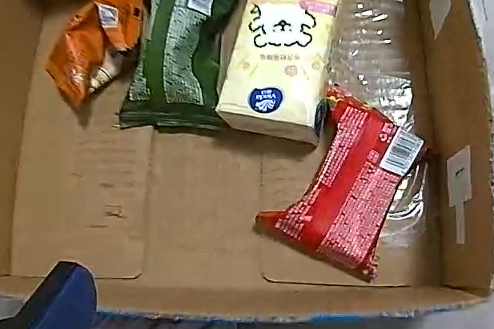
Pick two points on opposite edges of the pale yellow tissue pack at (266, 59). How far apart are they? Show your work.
Actual span ≈ 5.9 cm
Edges: (231, 54), (327, 69)
Span in pixels = √((327 − 231)² + (69 − 54)²) = 97 px
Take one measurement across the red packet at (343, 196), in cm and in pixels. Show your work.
Actual span ≈ 9.2 cm
Edges: (311, 254), (388, 117)
Span in pixels = √((388 − 311)² + (254 − 117)²) = 157 px
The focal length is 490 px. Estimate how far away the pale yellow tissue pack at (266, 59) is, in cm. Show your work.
Distance = focal length × actual span / span in pixels = 490 × 5.9 / 97 = 29.8 cm
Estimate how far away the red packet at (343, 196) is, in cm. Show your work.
Distance = focal length × actual span / span in pixels = 490 × 9.2 / 157 = 28.7 cm
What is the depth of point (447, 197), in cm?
27.8
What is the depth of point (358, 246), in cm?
26.9
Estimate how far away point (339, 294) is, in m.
0.261
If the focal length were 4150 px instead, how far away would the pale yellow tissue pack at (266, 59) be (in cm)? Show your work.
Distance = focal length × actual span / span in pixels = 4150 × 5.9 / 97 = 252.4 cm
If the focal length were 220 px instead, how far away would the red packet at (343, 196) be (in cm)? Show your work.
Distance = focal length × actual span / span in pixels = 220 × 9.2 / 157 = 12.9 cm
